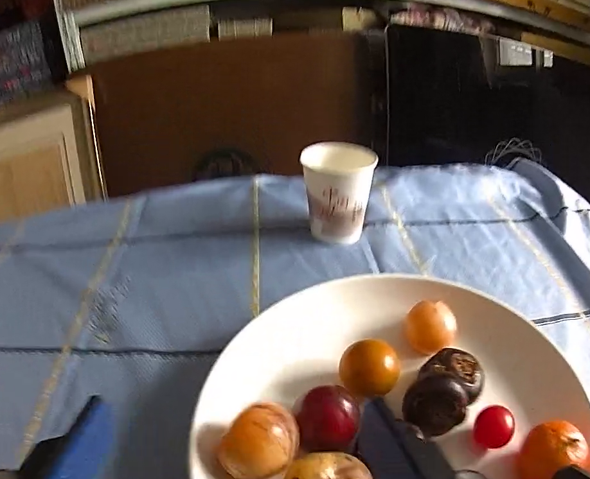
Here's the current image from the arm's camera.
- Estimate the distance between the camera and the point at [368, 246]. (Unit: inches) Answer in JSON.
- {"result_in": 15.7}
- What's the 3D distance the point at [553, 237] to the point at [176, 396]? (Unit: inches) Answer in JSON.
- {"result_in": 17.5}
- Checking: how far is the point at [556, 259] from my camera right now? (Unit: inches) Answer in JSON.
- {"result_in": 15.1}
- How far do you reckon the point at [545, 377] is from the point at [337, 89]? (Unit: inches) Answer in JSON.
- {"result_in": 41.3}
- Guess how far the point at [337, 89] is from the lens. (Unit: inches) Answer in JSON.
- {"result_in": 44.4}
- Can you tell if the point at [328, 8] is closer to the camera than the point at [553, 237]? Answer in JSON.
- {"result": false}
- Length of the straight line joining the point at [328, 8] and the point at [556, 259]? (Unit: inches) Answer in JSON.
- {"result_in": 41.4}
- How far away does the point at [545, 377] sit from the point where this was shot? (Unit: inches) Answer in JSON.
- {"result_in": 9.0}
